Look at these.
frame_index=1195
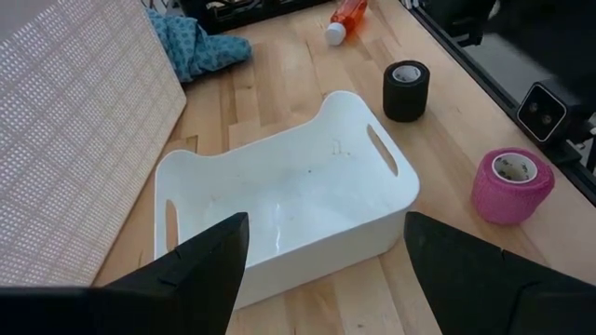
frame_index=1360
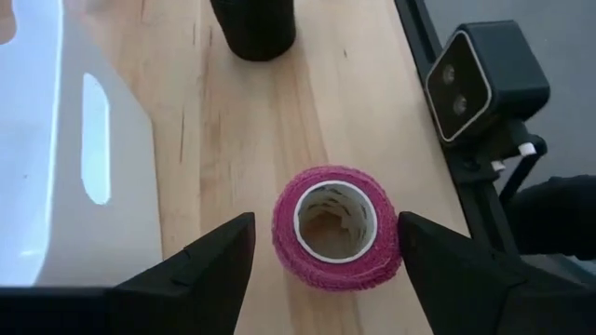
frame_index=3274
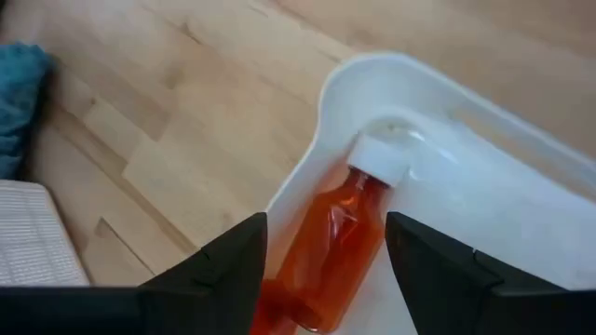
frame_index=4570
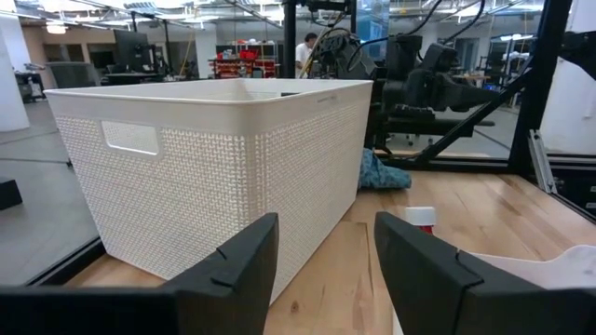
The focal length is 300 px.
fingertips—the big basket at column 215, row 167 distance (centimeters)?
Distance is 16.1cm.
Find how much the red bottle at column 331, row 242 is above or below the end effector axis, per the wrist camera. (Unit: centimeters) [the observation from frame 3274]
It's 3.4cm down.
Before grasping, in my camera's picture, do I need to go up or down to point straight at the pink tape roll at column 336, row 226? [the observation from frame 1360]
Down in the wrist-cam view.
